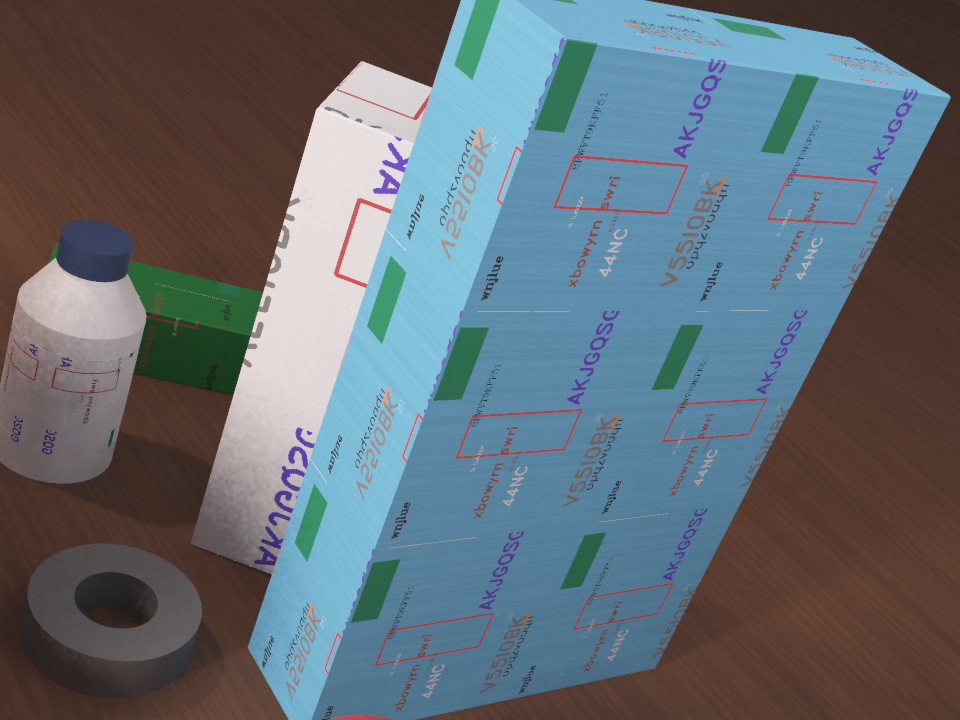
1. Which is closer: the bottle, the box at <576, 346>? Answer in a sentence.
The box is nearer.
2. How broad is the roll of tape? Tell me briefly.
Something like 6.4 cm.
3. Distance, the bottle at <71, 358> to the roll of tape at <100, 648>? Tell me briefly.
Somewhere around 13.2 cm.
